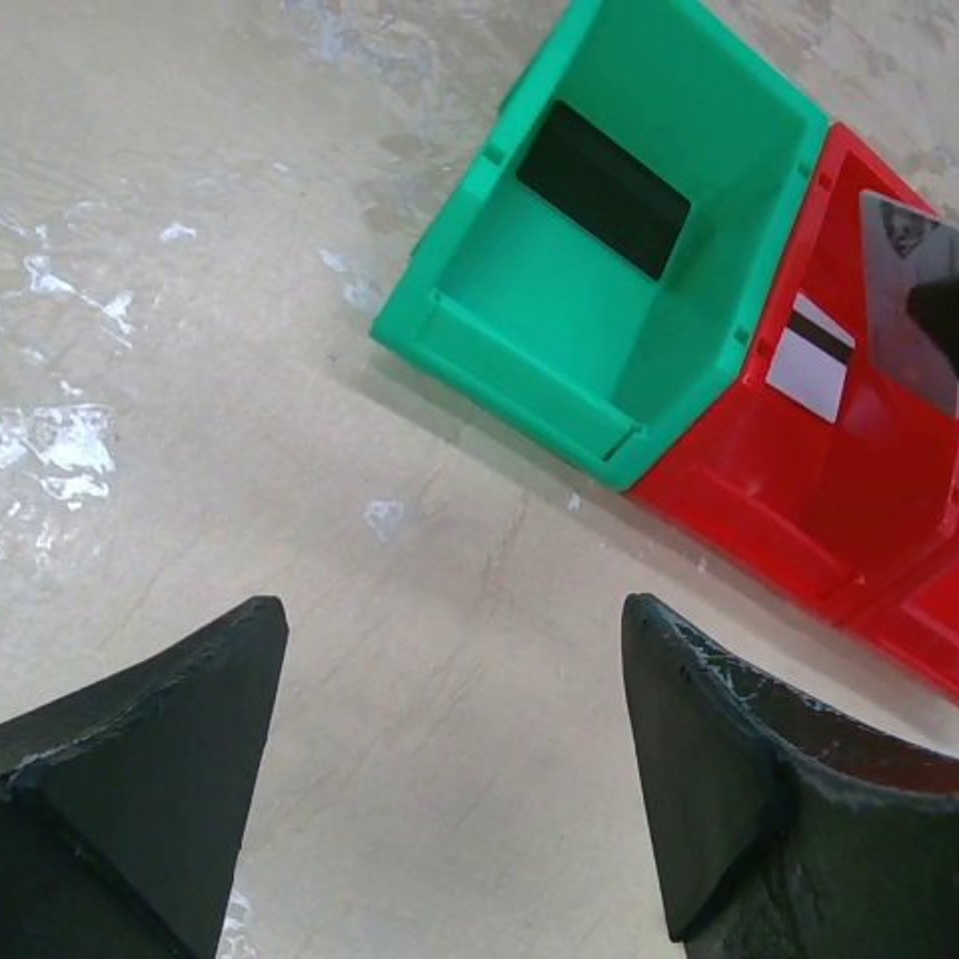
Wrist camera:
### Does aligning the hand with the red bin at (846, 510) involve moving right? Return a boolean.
true

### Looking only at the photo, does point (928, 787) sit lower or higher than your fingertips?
lower

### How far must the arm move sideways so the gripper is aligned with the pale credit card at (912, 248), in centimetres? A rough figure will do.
16 centimetres right

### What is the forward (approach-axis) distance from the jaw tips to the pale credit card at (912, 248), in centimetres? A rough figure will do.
17 centimetres

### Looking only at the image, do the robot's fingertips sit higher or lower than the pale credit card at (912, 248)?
lower

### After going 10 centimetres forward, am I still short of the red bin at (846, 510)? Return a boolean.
true

